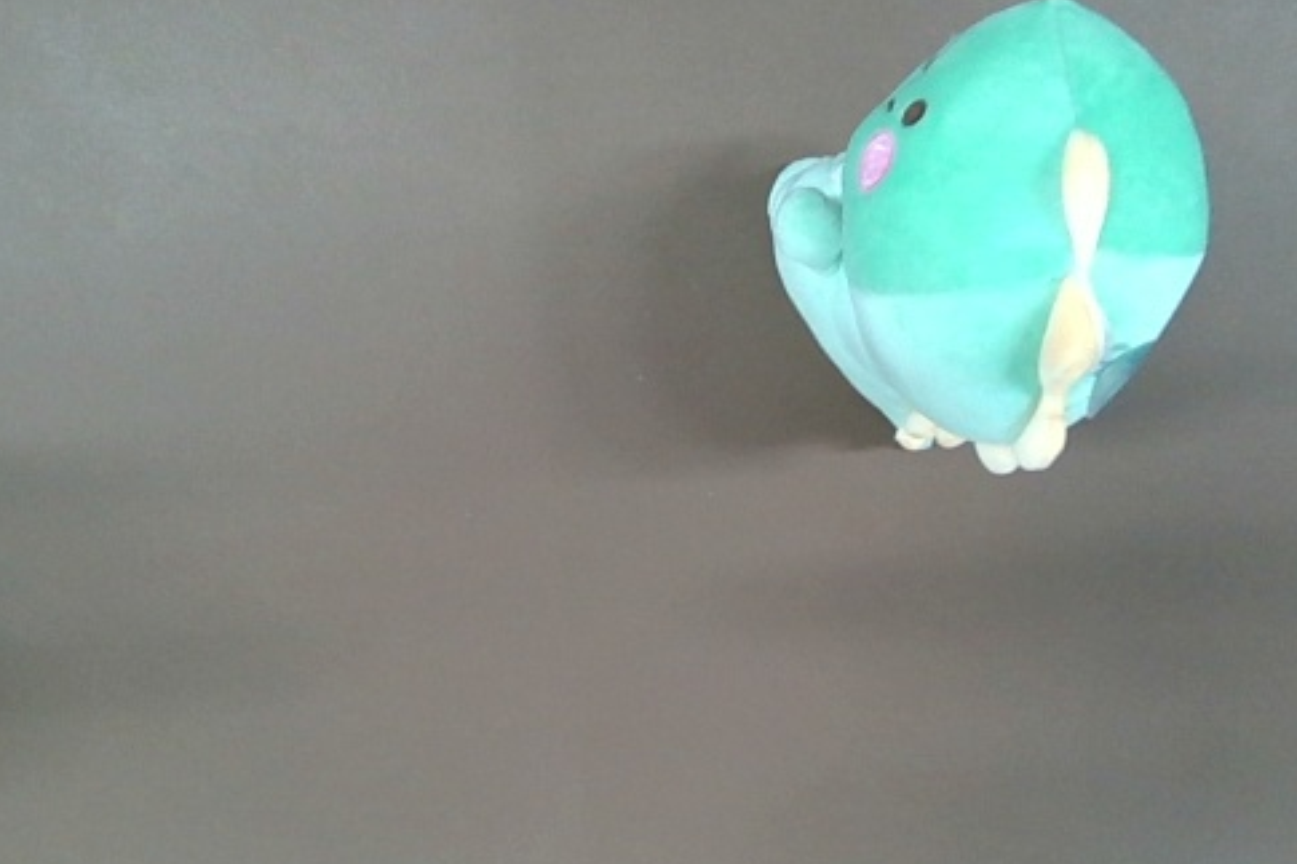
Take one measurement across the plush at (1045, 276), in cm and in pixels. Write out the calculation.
Real size ≈ 10.9 cm
Endpoints: (899, 87), (1126, 381)
Size in pixels = √((1126 - 899)² + (381 - 87)²) = 371 px
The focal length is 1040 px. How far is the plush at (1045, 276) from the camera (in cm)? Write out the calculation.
Distance = focal length × real size / size in pixels = 1040 × 10.9 / 371 = 30.6 cm
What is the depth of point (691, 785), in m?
0.534
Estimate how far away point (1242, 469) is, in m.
0.475
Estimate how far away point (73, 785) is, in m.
0.545
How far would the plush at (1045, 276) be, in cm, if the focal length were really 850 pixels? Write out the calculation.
Distance = focal length × real size / size in pixels = 850 × 10.9 / 371 = 25.0 cm
